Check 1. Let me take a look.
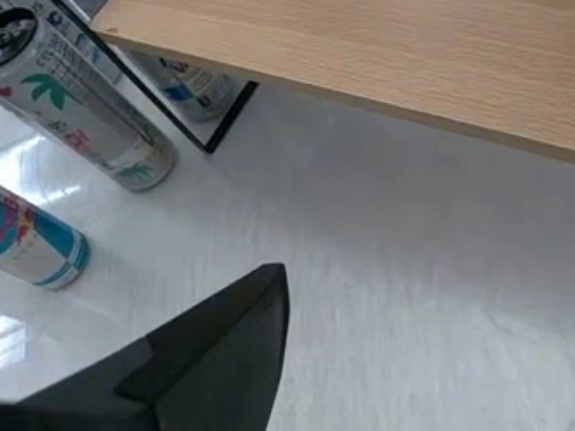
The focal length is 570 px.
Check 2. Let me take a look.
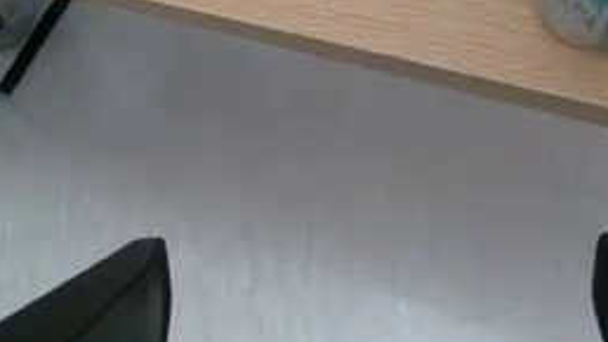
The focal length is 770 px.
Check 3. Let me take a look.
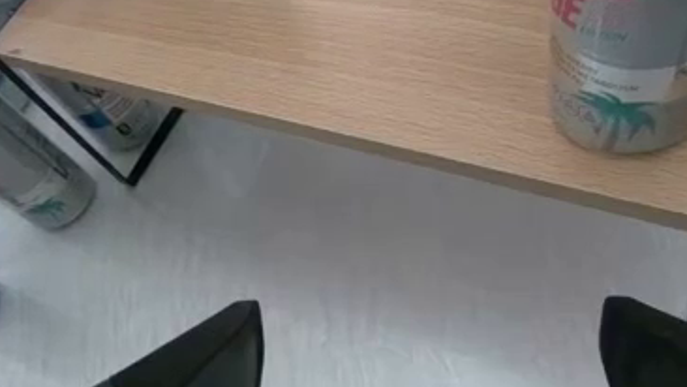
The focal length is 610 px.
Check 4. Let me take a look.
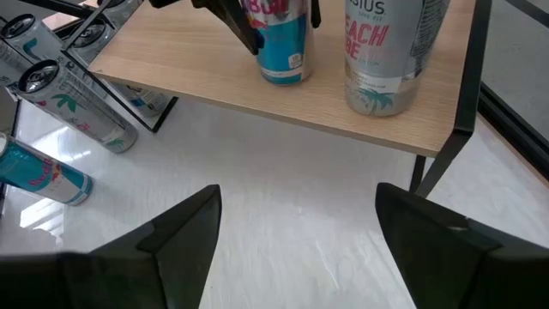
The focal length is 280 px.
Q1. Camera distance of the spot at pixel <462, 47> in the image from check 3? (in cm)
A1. Roughly 27 cm

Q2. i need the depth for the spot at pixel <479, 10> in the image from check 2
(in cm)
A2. Roughly 24 cm

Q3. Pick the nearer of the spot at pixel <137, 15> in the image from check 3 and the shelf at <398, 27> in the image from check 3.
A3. The shelf at <398, 27> in the image from check 3

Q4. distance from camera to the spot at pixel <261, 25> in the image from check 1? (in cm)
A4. Roughly 32 cm

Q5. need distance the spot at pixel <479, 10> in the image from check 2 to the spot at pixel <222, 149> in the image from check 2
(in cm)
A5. Roughly 21 cm

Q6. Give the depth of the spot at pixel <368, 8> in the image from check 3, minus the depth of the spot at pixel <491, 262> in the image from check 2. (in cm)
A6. -6 cm

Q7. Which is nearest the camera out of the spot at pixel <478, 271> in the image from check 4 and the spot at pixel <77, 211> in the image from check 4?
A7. The spot at pixel <478, 271> in the image from check 4

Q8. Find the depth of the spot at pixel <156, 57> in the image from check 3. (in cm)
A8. Roughly 32 cm

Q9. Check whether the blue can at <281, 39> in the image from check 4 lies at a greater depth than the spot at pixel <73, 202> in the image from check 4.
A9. No

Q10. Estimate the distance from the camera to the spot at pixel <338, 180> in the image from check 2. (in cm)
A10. Roughly 40 cm

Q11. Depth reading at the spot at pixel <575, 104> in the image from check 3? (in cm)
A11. Roughly 21 cm

